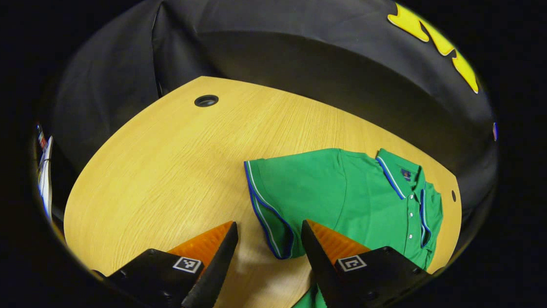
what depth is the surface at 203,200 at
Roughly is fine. Approximately 16 centimetres
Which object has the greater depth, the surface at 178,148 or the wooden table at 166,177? The surface at 178,148
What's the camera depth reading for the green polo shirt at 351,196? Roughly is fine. Approximately 19 centimetres
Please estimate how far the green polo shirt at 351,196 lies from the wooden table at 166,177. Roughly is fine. Approximately 25 centimetres
